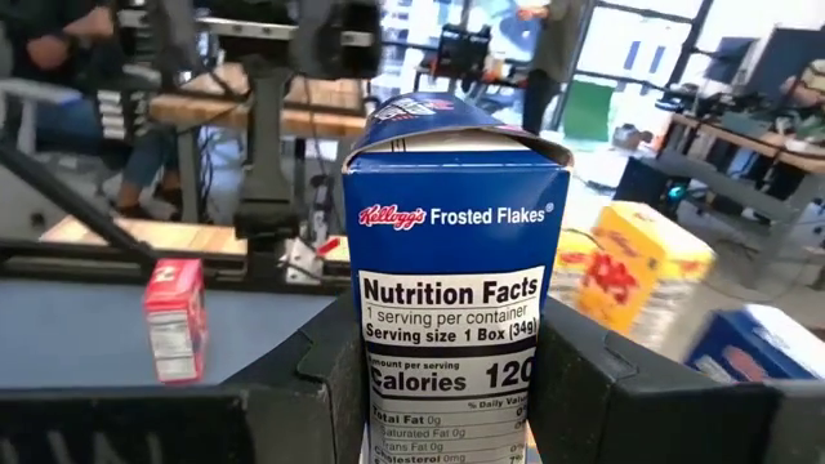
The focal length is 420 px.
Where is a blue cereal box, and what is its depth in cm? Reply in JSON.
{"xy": [456, 181], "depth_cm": 6.8}
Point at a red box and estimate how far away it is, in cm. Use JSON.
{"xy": [173, 300], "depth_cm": 41.2}
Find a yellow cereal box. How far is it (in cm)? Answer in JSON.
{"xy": [651, 263], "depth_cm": 28.0}
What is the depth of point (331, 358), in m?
0.065
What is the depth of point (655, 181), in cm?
322.3
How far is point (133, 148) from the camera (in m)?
2.016
